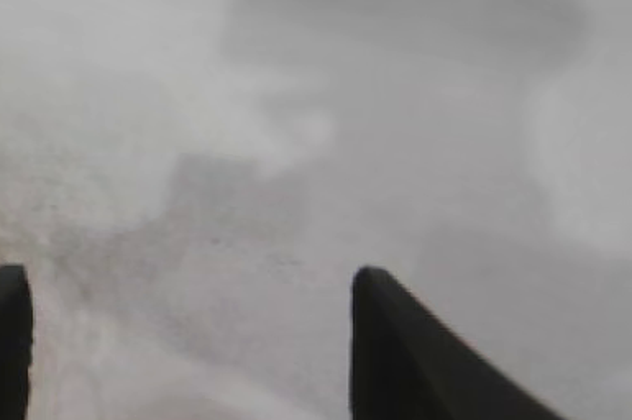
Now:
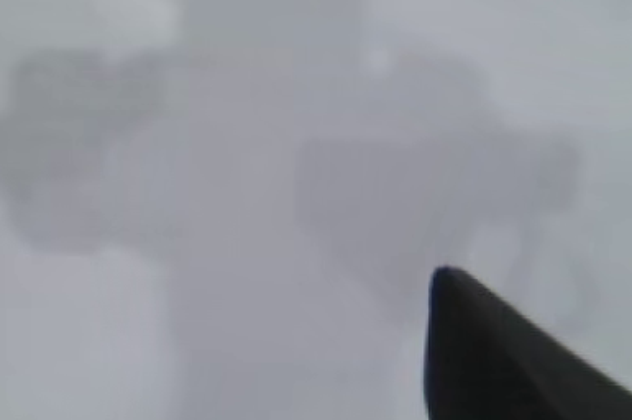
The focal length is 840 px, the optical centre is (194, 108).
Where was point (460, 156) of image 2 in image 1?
out of view
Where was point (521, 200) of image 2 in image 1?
out of view
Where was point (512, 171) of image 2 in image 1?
out of view
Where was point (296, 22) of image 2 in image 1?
[619, 242]
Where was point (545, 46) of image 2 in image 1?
out of view
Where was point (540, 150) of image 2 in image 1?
out of view
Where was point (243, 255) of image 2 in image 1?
out of view
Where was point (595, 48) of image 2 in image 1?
out of view
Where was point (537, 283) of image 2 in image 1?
out of view
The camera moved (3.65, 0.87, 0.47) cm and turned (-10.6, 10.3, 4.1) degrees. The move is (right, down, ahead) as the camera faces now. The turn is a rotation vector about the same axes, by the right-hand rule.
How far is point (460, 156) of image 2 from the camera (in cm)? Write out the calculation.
Match in image 1: out of view, so can't triangulate
Depth by eye ≈ 21.3 cm
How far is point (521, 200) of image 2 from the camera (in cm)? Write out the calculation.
Match in image 1: out of view, so can't triangulate
Depth by eye ≈ 21.4 cm
